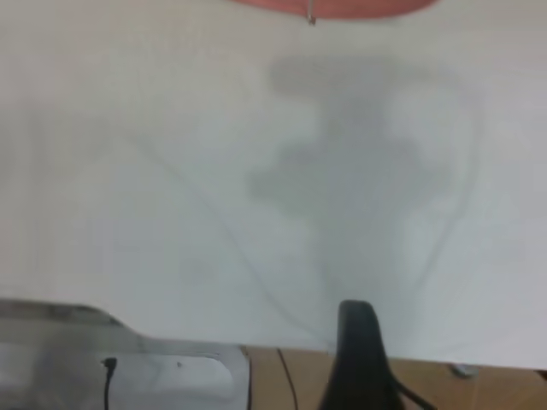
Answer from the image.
Measured in 3D, the distance from point (133, 53) to point (296, 216) is 178mm.
A straight line from point (90, 165) to point (167, 64) would be 100mm long.
The camera sees point (90, 165) at a depth of 410mm.
The actual distance between point (423, 91) and point (127, 89) is close to 230mm.
By my estimate, point (127, 89) is 400mm from the camera.
Point (167, 64) lies at roughly 397mm from the camera.
